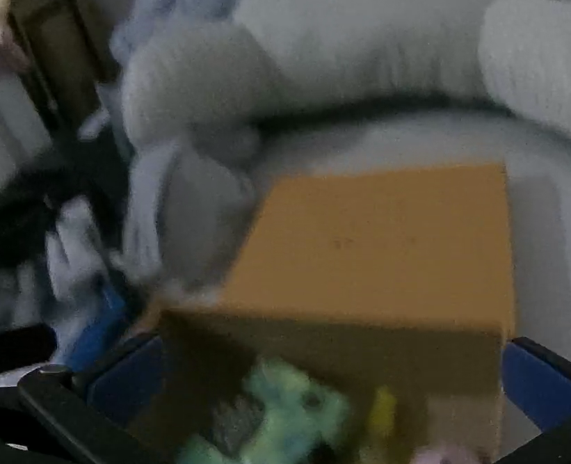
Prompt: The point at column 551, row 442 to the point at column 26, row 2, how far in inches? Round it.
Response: 66 inches

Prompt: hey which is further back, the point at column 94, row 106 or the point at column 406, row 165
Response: The point at column 94, row 106

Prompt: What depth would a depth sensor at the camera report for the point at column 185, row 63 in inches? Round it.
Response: 27 inches

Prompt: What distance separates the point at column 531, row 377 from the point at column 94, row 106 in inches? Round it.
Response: 66 inches

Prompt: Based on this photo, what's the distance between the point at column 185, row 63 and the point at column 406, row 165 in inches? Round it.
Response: 13 inches

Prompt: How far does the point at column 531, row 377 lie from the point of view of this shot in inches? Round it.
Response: 4 inches

